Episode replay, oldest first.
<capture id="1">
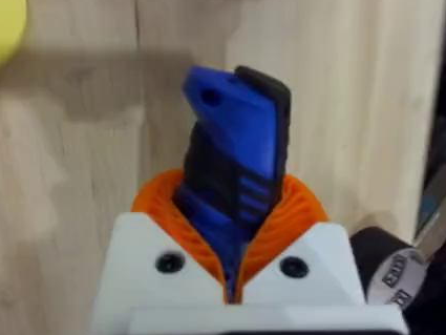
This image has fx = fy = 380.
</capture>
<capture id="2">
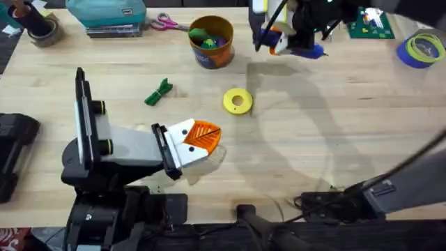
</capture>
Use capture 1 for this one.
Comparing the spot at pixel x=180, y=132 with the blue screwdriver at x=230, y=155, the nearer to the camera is the blue screwdriver at x=230, y=155.
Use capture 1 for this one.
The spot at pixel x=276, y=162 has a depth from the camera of 15.4 cm.
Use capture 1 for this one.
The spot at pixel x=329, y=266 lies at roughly 13.2 cm from the camera.
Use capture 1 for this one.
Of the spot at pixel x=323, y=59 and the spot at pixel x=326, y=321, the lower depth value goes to the spot at pixel x=326, y=321.
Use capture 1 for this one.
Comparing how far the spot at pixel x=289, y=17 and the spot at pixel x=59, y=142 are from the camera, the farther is the spot at pixel x=289, y=17.
